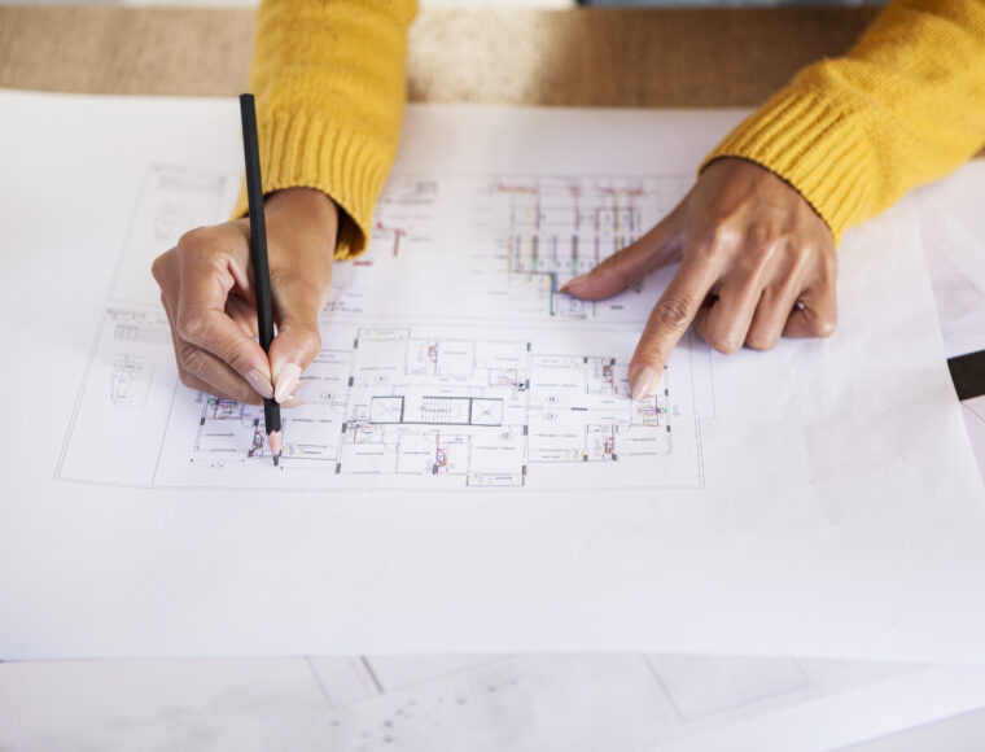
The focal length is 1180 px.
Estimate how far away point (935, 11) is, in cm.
61.4
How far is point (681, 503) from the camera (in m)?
0.528
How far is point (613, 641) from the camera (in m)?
0.500
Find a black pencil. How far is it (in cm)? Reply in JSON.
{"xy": [261, 258], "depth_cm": 52.8}
